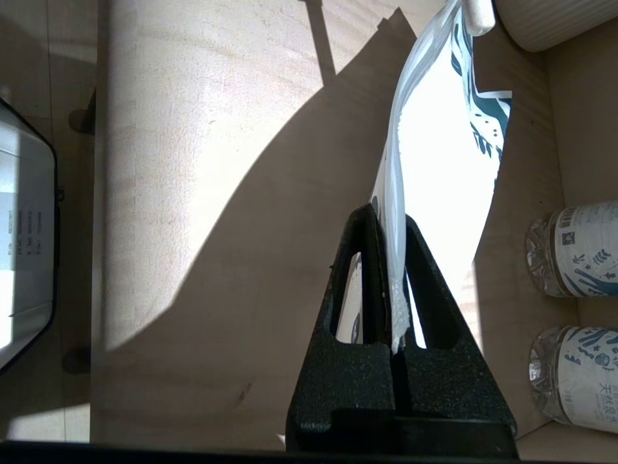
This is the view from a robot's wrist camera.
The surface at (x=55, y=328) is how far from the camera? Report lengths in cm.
80.5 centimeters
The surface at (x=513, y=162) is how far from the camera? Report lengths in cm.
31.7 centimeters
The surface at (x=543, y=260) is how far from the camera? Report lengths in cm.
29.4 centimeters
